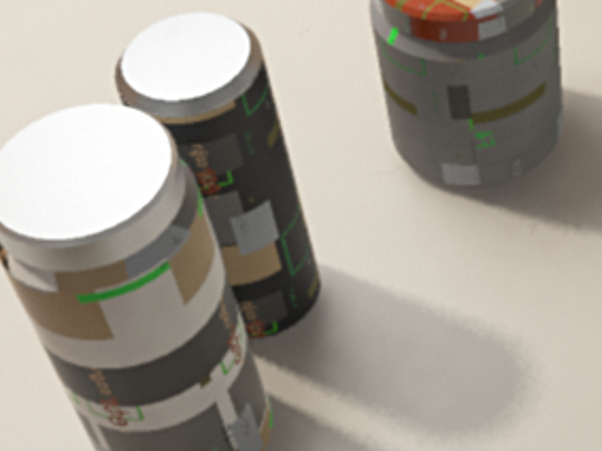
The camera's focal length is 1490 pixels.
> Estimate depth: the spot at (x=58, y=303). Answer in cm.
47.7
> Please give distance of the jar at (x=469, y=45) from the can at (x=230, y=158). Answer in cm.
11.7
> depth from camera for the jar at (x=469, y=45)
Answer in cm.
59.4
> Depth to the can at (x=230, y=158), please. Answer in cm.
53.9
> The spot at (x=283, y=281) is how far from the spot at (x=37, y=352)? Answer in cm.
11.4
